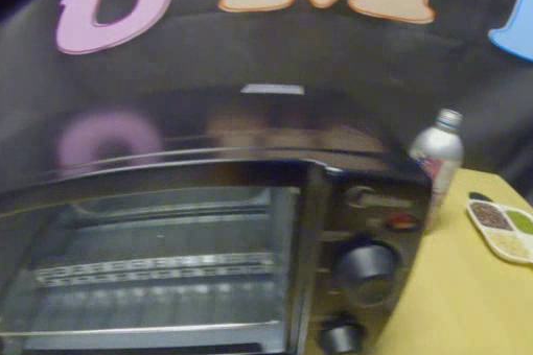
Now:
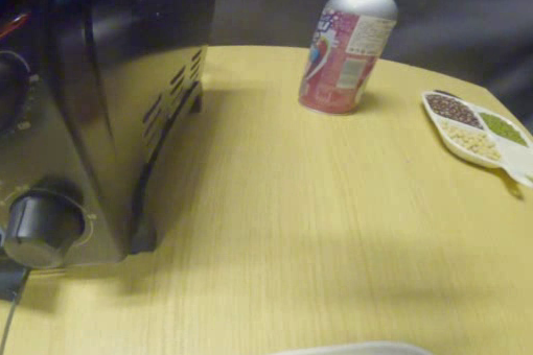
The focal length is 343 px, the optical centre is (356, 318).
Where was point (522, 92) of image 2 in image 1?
[527, 170]
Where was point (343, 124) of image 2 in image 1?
[428, 244]
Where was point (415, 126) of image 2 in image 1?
[469, 236]
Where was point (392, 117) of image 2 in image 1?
[453, 230]
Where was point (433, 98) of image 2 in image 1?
[475, 207]
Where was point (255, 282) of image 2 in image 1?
out of view
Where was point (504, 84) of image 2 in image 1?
[513, 166]
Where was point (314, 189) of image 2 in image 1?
[433, 300]
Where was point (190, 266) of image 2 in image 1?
out of view
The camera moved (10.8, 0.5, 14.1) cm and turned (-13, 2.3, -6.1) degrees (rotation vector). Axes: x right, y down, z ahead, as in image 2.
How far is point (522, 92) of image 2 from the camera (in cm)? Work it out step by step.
In image 1: (527, 170)
Lens distortion: too large to triangulate
Depth by eye ≈ 48.1 cm
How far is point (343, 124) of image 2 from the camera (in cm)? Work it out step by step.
In image 1: (428, 244)
Lens distortion: too large to triangulate
Depth by eye ≈ 27.0 cm
